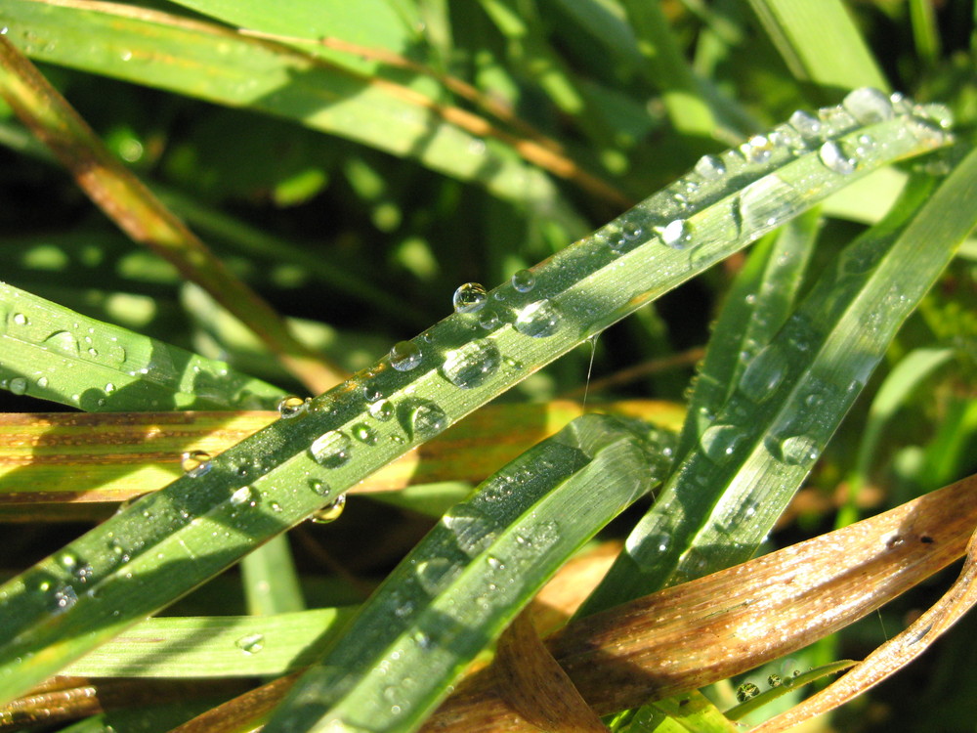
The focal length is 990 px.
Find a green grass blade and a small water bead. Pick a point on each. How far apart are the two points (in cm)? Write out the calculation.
Green grass blade: pixel (215, 647), depth: about 8.0 cm
Small water bead: pixel (471, 364), depth: about 7.7 cm
Offset across the image: about 3.1 cm
Depth offset = 8.0 - 7.7 = 0.3 cm
Total distance = sqrt(offset across the image^2 + depth offset^2) = sqrt(3.1^2 + 0.3^2) = 3.1 cm
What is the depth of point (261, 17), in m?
0.09
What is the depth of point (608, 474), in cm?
7.9
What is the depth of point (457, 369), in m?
0.08
